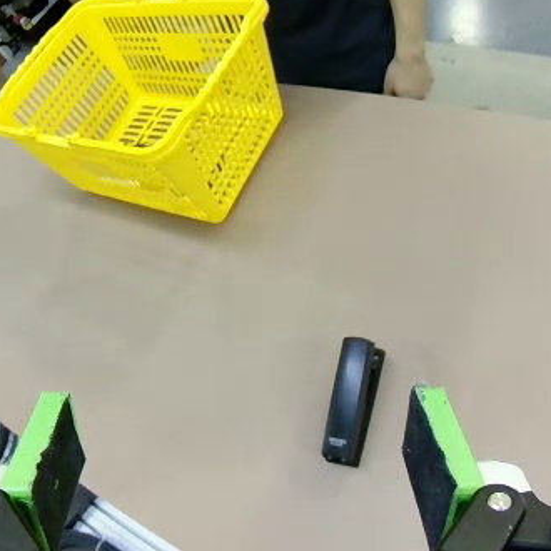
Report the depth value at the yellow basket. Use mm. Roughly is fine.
Approximately 945 millimetres.
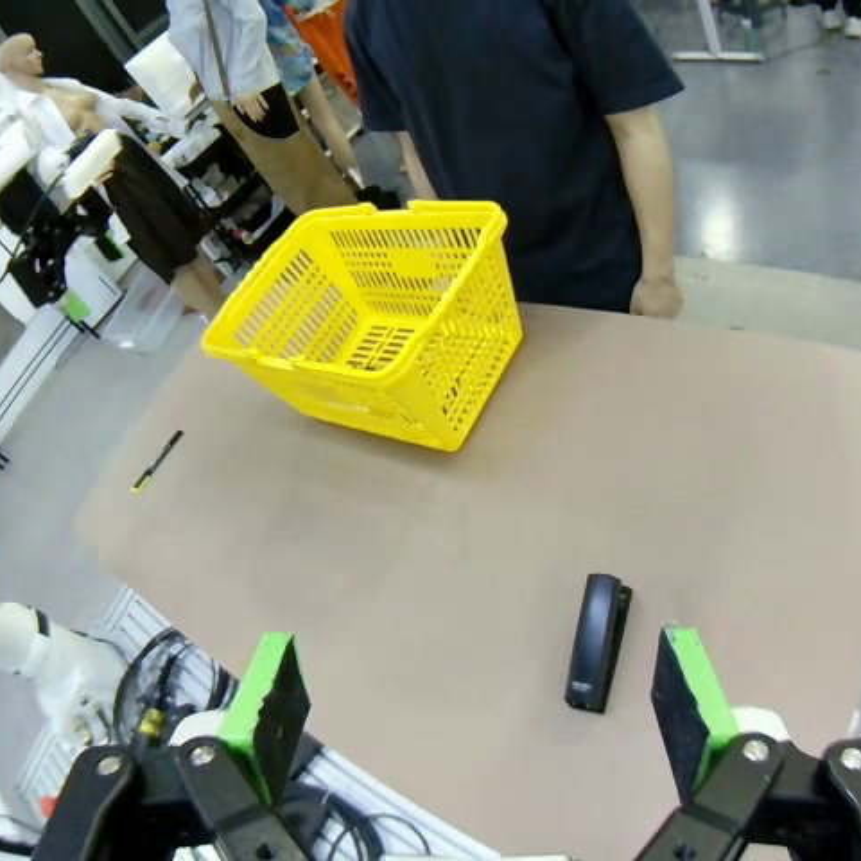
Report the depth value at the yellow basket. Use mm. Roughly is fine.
Approximately 947 millimetres.
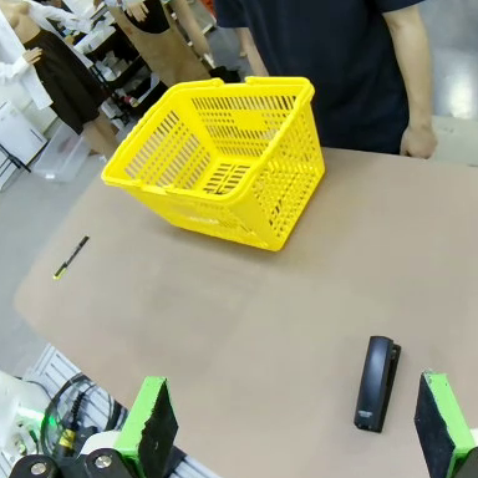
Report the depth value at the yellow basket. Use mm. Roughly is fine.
Approximately 945 millimetres.
